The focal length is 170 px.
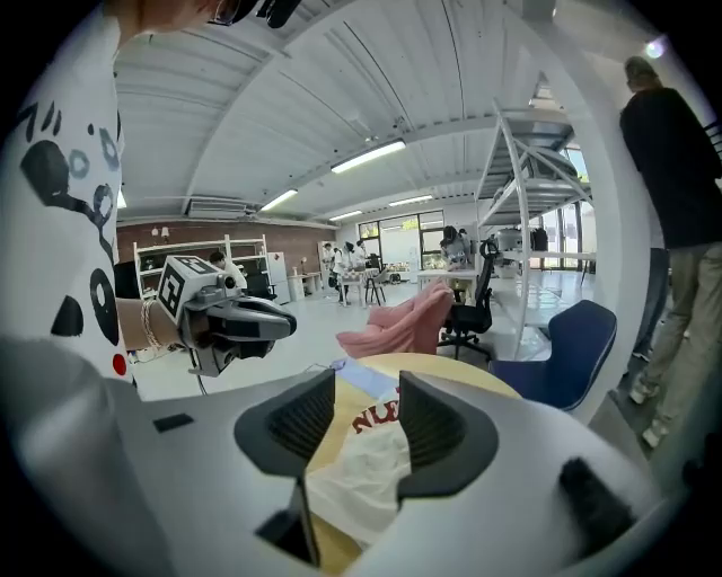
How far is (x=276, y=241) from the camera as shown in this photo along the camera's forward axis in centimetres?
490.1

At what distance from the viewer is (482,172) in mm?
3043

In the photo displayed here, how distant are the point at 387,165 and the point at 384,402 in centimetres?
379.2

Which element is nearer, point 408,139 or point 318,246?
point 408,139

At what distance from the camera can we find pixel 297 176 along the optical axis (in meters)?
2.977

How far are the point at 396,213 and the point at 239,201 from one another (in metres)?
4.146

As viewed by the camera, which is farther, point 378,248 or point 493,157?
point 378,248

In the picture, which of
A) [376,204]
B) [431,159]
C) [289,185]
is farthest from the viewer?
[376,204]

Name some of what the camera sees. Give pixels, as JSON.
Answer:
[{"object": "cream shirt", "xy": [362, 475]}]

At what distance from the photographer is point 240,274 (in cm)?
261.8

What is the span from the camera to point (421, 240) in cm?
469.3

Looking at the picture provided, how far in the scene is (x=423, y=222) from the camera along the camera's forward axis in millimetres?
4710

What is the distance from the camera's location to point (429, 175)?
3.451 meters

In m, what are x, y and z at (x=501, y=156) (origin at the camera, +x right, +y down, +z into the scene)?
(1.131, -1.093, 0.976)

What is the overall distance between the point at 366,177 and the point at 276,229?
10.546 ft

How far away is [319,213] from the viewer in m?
5.079

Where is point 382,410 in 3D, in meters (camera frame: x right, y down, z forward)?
(0.039, 0.272, 0.326)

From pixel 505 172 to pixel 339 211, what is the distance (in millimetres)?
4505
